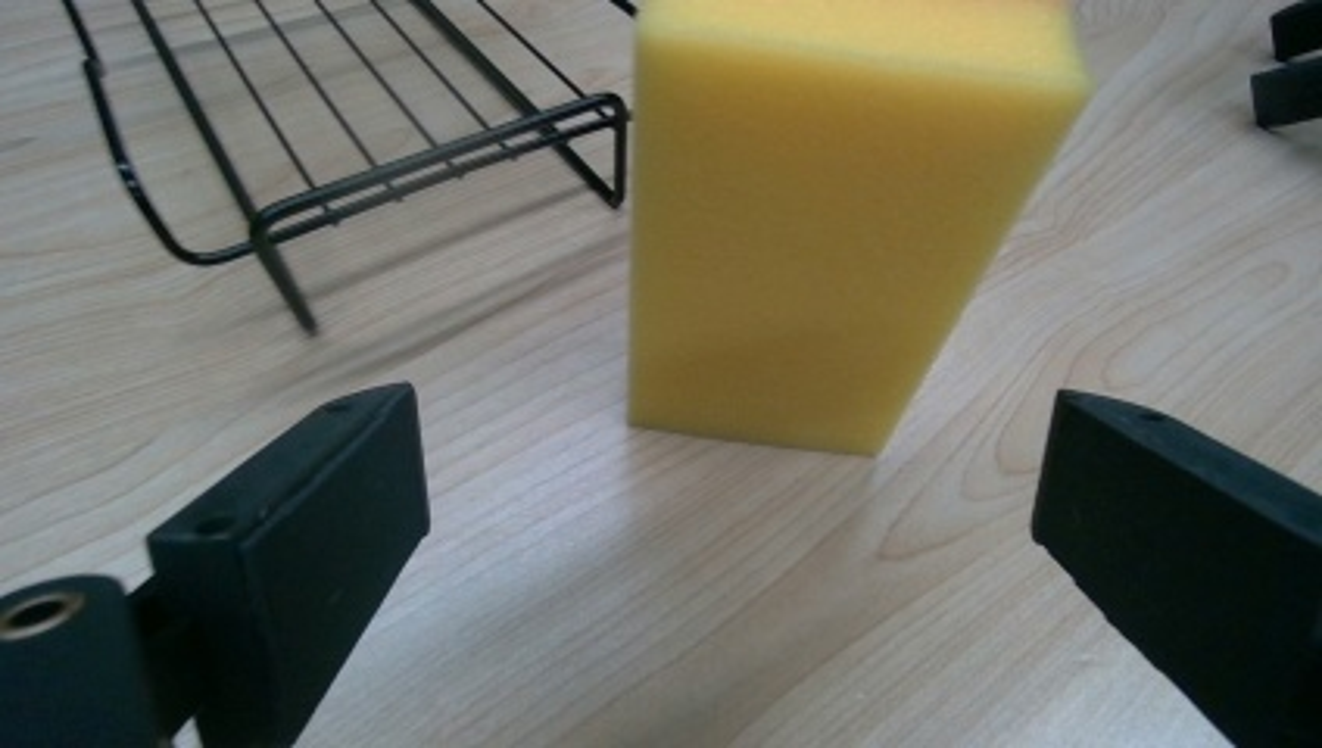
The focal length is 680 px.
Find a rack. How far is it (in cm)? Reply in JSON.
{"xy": [416, 29], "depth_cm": 29.9}
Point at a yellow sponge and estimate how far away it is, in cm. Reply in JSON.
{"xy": [855, 119], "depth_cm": 10.7}
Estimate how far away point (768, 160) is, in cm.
11.4
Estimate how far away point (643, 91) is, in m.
0.107
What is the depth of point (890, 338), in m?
0.145
